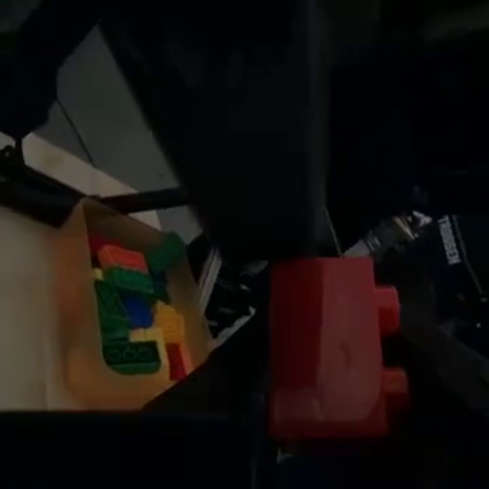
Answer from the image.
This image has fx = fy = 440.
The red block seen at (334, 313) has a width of 2.0 centimetres.
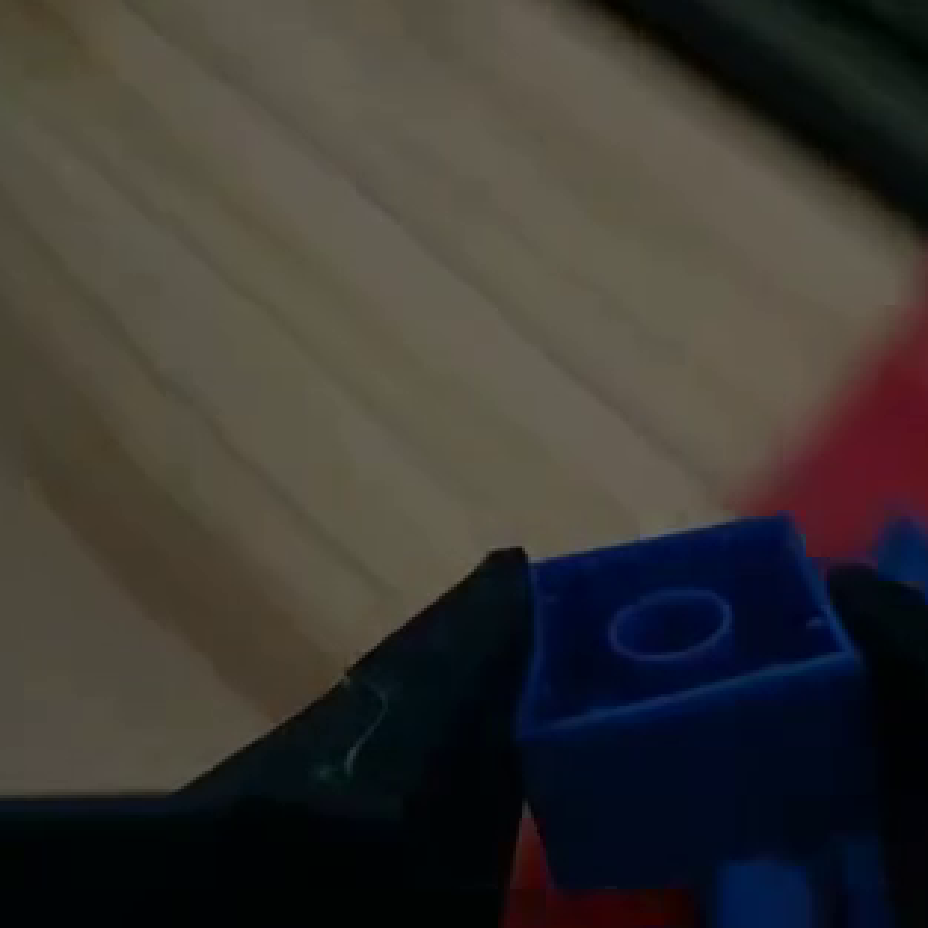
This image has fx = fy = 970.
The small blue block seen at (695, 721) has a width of 3.0 centimetres.
